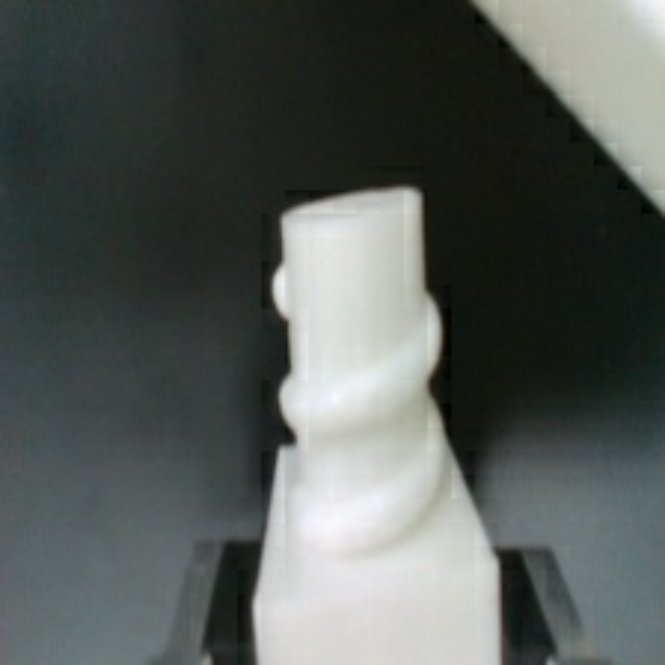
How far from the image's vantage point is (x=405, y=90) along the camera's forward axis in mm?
98

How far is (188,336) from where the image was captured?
10.3 centimetres

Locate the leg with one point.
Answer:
(363, 387)

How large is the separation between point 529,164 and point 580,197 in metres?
0.012

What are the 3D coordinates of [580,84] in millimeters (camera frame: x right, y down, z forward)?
(50, -28, 96)

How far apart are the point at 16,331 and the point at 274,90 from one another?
0.208ft

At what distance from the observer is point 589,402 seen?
0.106 m

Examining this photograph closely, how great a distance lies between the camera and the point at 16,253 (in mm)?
100

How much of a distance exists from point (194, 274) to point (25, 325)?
0.037 meters

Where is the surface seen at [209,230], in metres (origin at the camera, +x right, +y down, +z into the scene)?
(-0.028, -0.012, 0.101)

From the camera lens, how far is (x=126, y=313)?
0.102 metres

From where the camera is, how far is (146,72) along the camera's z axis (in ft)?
0.320

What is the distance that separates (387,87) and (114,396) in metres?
0.070

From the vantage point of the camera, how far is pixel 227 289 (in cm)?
10.2

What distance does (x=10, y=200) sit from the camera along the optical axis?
0.099 m
